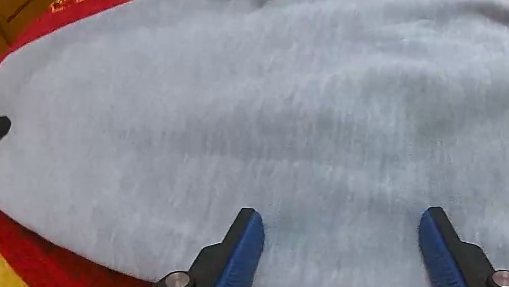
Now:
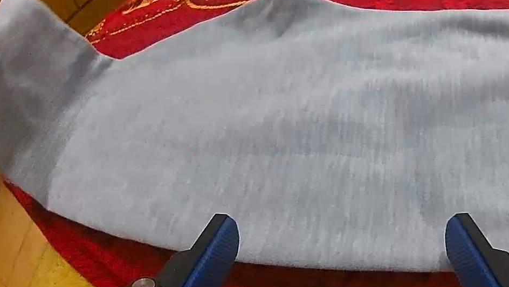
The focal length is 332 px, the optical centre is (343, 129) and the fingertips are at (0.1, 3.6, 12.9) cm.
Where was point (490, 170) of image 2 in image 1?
out of view
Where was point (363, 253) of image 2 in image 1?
out of view
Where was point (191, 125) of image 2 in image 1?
[145, 111]
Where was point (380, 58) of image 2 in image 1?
[386, 41]
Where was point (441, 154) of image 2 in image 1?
[462, 171]
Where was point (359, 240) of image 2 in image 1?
[360, 280]
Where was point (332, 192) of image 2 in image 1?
[323, 213]
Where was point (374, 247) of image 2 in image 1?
out of view
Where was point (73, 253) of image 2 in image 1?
[14, 254]
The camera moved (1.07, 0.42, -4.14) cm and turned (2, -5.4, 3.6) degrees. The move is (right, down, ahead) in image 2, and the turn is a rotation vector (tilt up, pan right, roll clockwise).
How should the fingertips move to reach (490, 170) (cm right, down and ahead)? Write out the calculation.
In image 1: out of view, so can't triangulate
Depth ≈ 14.4 cm
Right of the camera ≈ 6.9 cm
Down from the camera ≈ 1.9 cm
From the fingertips = (right, down, depth) − fingertips = (6.9, 1.9, 14.4) − (0.1, 3.6, 12.9) = (6.8, -1.7, 1.5) cm
Between the fingers? no
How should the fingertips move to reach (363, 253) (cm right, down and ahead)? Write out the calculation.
In image 1: out of view, so can't triangulate
Depth ≈ 13.6 cm
Right of the camera ≈ 0.9 cm
Down from the camera ≈ 5.3 cm
From the fingertips = (right, down, depth) − fingertips = (0.9, 5.3, 13.6) − (0.1, 3.6, 12.9) = (0.8, 1.7, 0.7) cm
Between the fingers? maybe
